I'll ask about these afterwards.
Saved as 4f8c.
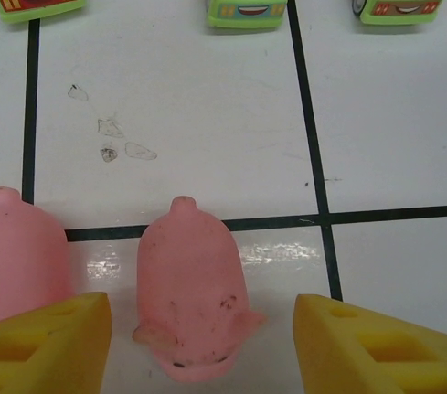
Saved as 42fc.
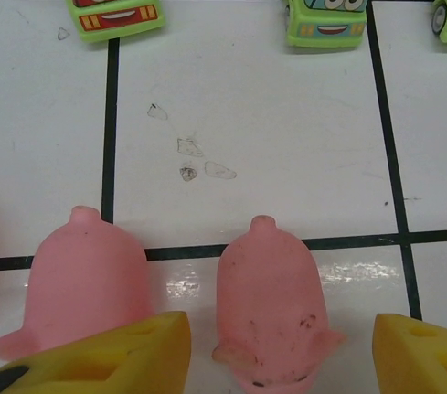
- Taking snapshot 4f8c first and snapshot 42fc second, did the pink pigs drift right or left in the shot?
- Right
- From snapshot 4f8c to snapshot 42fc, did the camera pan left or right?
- Left
